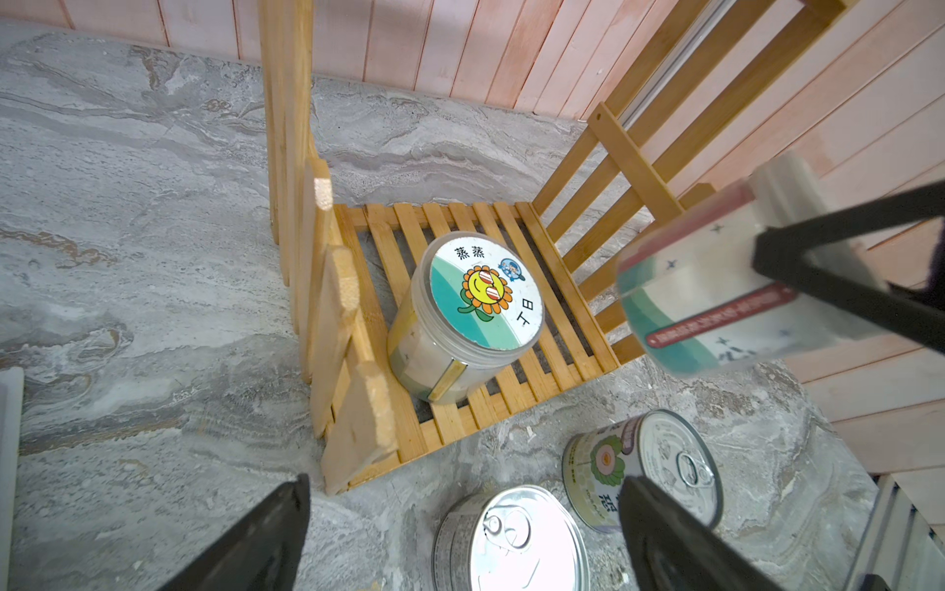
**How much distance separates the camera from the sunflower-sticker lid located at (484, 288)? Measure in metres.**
0.194 m

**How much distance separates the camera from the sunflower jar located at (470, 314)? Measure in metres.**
0.182 m

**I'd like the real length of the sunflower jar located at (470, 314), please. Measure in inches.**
4.3 in

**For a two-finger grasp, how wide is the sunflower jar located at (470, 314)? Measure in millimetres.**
75 mm

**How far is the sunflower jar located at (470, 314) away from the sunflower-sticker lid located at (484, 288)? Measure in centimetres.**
2.0 cm

